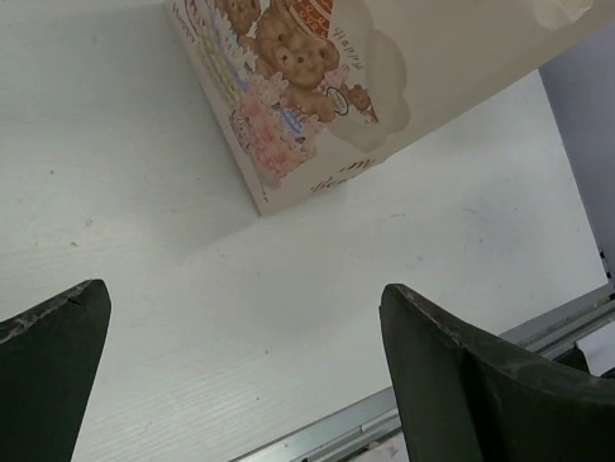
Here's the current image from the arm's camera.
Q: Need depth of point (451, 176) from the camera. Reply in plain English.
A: The z-distance from the camera to point (451, 176) is 0.582 m.
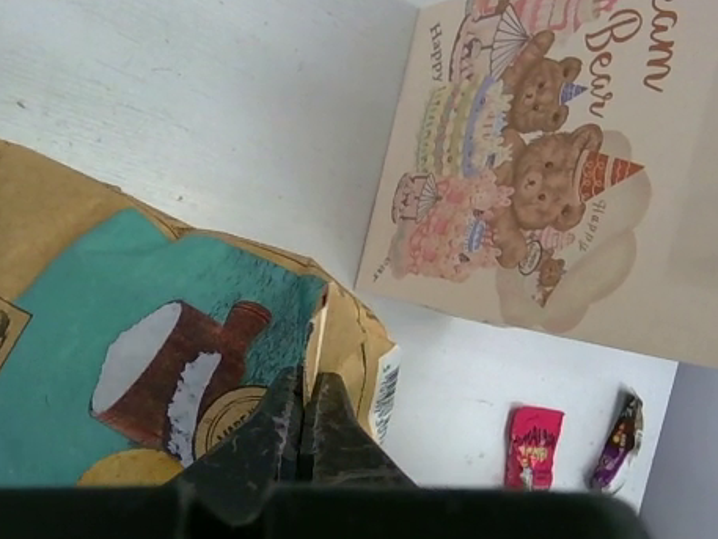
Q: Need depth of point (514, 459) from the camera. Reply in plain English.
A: The z-distance from the camera to point (514, 459) is 0.578 m.
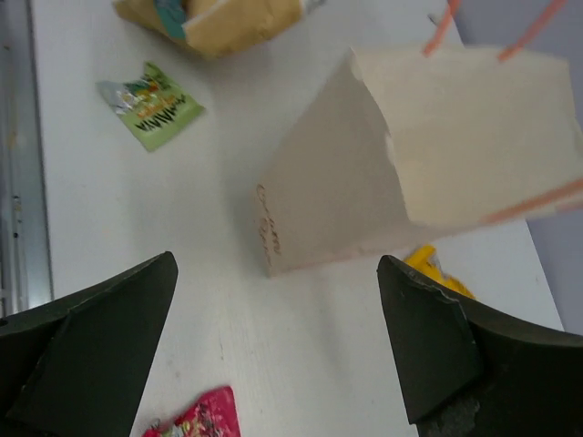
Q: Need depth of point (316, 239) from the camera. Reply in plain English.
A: The z-distance from the camera to point (316, 239) is 0.299 m.
